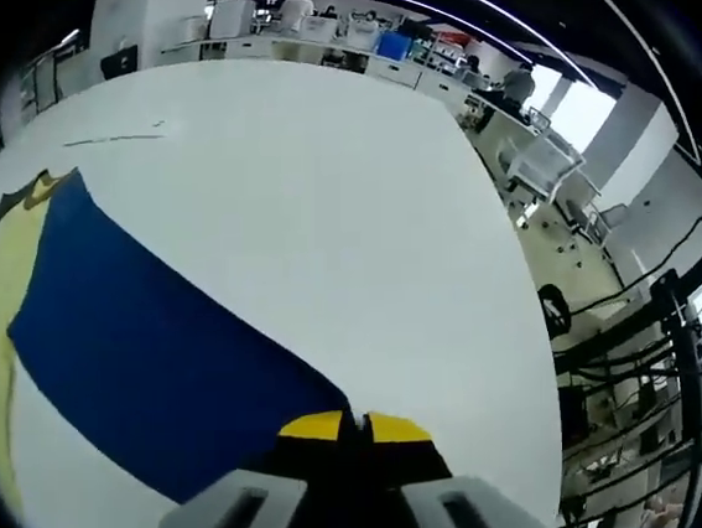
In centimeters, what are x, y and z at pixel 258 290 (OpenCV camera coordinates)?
(-5.5, 1.5, 14.6)

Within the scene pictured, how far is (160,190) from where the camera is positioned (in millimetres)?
178

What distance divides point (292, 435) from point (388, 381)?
68 millimetres

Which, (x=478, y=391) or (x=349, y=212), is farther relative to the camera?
(x=349, y=212)

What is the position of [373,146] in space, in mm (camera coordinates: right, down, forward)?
(27, -145, 298)

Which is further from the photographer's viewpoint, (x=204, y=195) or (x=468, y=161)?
(x=468, y=161)

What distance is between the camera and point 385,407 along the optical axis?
122mm

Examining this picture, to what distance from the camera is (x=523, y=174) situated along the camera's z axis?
5.045 feet

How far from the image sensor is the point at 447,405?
12.8 centimetres

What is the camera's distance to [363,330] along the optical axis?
0.147 metres

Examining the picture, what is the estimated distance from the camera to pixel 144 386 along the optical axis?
0.305 feet

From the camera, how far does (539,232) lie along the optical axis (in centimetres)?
205.8

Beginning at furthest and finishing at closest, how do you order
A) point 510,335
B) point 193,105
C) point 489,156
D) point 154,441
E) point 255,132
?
point 489,156 → point 193,105 → point 255,132 → point 510,335 → point 154,441

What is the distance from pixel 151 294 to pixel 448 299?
0.200 m

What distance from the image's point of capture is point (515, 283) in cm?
21.3

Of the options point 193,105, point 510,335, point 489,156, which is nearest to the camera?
point 510,335

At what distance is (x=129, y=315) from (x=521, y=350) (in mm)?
277

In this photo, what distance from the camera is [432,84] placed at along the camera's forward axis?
1552 mm

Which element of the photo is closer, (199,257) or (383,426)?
(383,426)

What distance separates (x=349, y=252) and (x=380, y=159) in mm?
154

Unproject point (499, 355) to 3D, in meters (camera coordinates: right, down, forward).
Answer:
(0.108, 0.063, 0.159)

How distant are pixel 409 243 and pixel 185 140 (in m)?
0.270

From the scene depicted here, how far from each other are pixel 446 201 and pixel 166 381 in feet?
0.934
